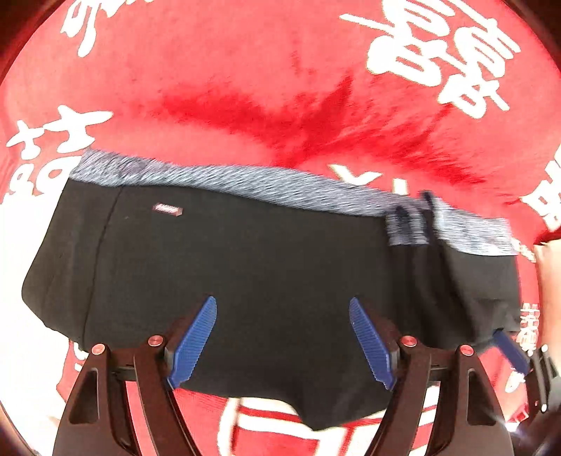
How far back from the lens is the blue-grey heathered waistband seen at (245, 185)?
18.0cm
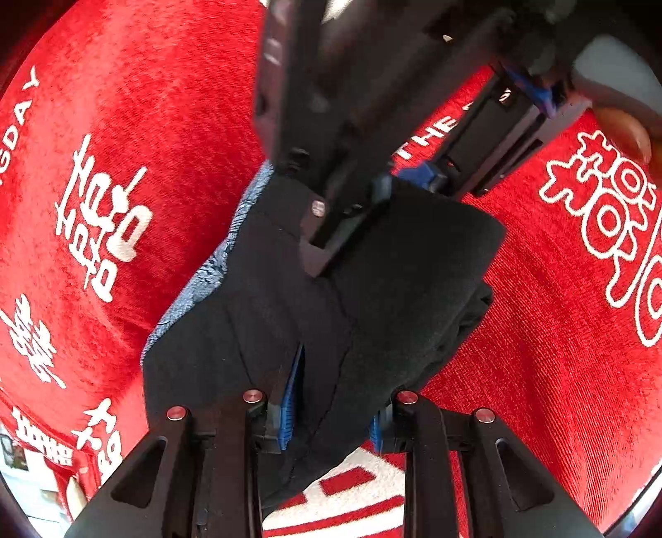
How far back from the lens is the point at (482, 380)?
12.7cm
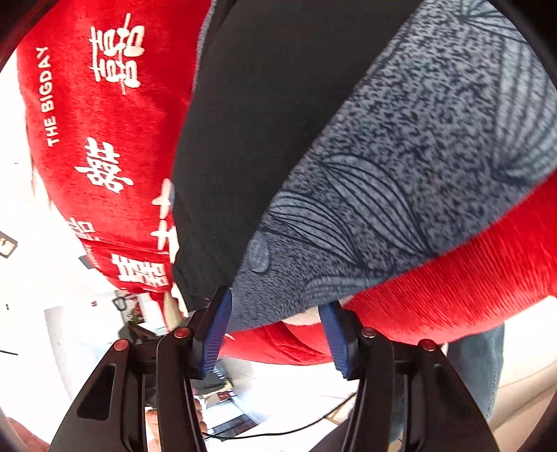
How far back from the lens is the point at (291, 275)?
10.1cm
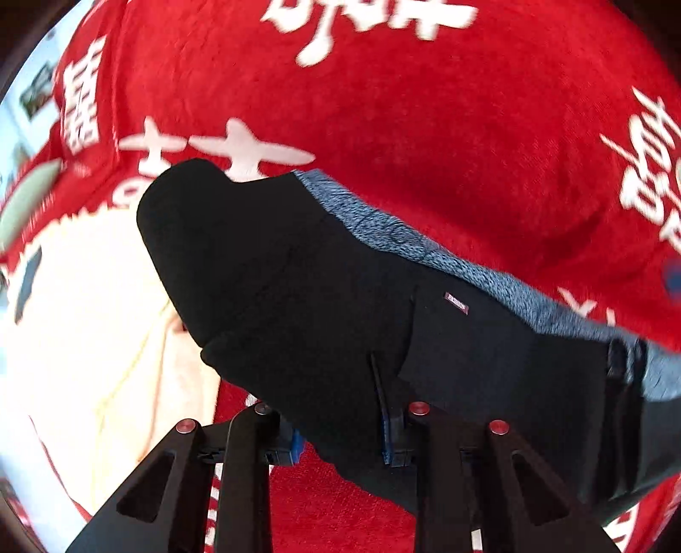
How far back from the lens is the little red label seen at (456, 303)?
17.7cm
